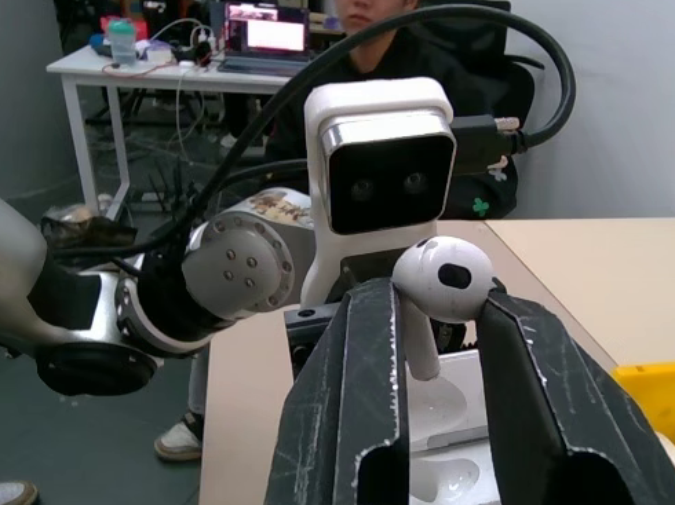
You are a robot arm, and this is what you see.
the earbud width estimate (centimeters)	1.7
